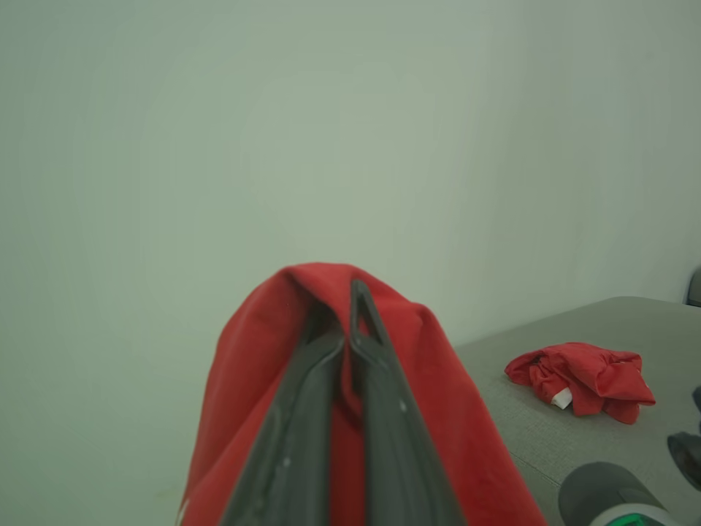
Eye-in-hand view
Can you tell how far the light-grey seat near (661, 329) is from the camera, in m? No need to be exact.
0.82 metres
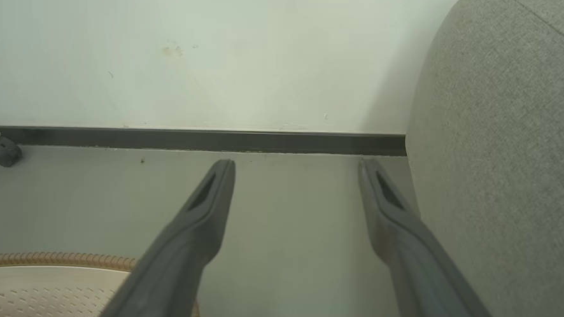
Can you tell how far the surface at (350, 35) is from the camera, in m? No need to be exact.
0.42 metres
